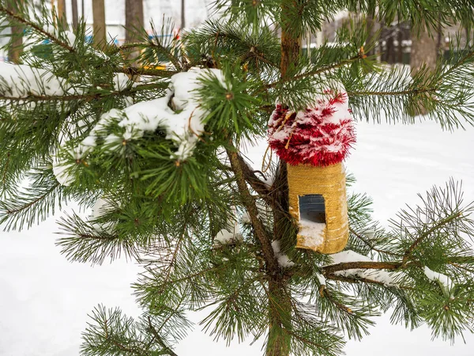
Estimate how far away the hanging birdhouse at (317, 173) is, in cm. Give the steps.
Edges: (305, 108), (335, 253)
Actual span ≈ 25.8 cm
Span in the image = sqrt((335 - 305)^2 + (253 - 108)^2) = 148 px
Focal length ≈ 470 px
Depth = focal length * actual span / span in the image = 470 * 25.8 / 148 = 81.9 cm
